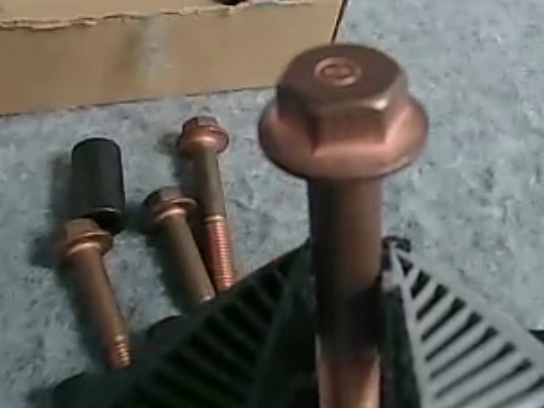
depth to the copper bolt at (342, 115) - 9.6 cm
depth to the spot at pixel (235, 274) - 29.5 cm
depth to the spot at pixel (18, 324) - 27.6 cm
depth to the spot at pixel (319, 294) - 12.0 cm
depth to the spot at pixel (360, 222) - 10.7 cm
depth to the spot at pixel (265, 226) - 31.6 cm
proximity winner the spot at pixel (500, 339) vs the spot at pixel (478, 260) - the spot at pixel (500, 339)
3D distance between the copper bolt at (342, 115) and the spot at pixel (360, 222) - 1.8 cm
